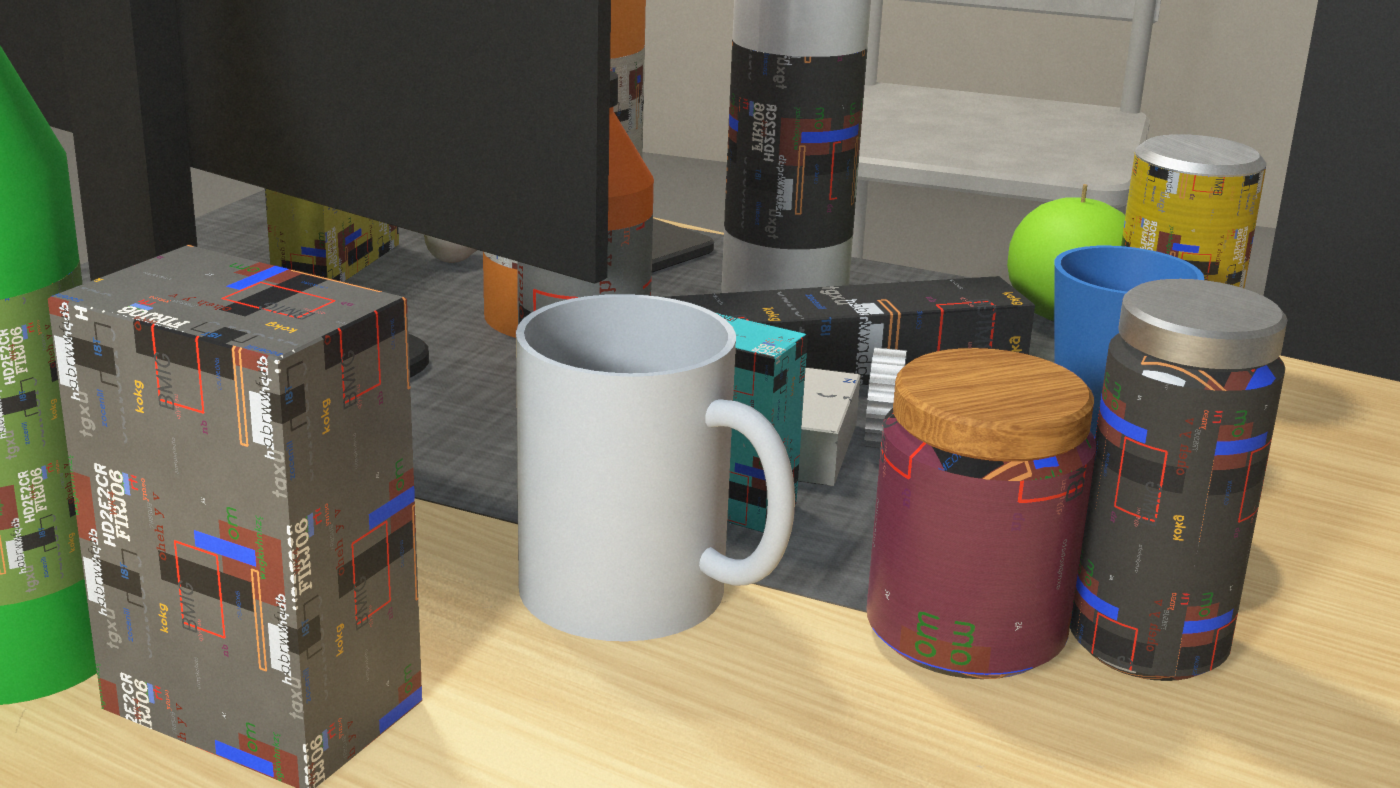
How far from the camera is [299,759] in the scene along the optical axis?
1.777ft

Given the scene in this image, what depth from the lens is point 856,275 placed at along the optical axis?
102.5 centimetres

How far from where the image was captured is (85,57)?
0.79 meters

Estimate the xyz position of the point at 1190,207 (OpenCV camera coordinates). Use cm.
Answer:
(24.8, -9.4, 83.9)

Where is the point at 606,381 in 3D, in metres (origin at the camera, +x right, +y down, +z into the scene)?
(-0.033, -0.004, 0.592)

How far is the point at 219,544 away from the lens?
1.717 feet

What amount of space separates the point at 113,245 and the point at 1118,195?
1.44m

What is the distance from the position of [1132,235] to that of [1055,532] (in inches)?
12.55

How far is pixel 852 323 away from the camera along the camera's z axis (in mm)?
852

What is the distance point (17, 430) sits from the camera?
0.55 m

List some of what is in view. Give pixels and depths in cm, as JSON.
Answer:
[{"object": "mug", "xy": [634, 467], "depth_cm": 60.6}, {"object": "box", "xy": [245, 505], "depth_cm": 51.1}]

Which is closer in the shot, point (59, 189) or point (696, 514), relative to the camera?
point (59, 189)

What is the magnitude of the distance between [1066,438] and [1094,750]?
11.0cm

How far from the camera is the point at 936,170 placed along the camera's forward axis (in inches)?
81.00

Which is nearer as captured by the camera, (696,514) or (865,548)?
(696,514)

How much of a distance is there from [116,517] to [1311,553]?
49.1 centimetres

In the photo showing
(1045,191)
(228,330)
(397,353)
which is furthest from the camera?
(1045,191)

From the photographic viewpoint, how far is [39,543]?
569 mm
